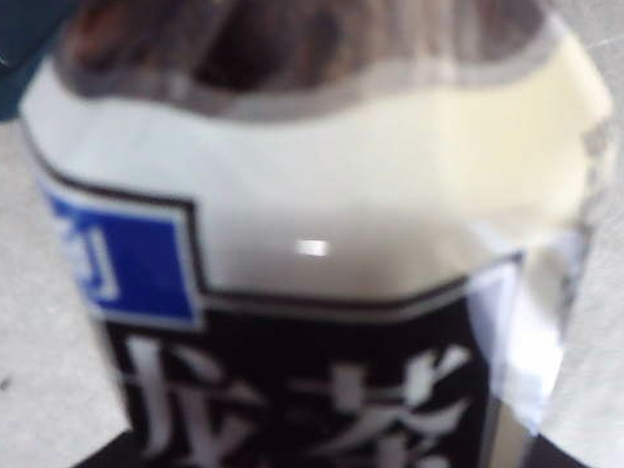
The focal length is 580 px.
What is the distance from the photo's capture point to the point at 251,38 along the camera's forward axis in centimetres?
5.6

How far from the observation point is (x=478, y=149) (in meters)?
0.102

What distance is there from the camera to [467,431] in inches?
3.12

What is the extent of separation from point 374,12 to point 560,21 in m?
0.215

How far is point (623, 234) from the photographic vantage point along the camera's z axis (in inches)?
15.12

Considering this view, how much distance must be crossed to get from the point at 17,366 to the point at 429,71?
0.181m

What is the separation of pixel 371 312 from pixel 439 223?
1.53 inches

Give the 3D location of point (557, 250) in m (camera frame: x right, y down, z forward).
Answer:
(0.088, 0.006, 0.208)

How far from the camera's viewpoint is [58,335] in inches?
8.76

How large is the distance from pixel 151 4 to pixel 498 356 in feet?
0.283

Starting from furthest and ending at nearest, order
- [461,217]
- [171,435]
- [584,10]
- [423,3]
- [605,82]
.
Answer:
[605,82] → [584,10] → [423,3] → [461,217] → [171,435]

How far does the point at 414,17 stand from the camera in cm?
14.6

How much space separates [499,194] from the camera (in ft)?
0.360

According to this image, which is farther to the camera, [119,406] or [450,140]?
[119,406]

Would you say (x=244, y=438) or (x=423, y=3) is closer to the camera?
(x=244, y=438)

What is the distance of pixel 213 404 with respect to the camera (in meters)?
0.061

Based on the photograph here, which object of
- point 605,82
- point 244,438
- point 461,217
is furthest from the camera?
point 605,82

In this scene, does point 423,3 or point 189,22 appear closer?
point 189,22

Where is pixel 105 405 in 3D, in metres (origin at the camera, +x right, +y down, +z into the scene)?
(-0.085, 0.070, 0.241)

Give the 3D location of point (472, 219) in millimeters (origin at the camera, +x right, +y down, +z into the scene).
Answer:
(26, -2, 94)

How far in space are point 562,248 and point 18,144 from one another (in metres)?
0.193

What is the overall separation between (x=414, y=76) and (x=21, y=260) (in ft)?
0.499

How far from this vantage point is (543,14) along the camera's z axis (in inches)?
11.45
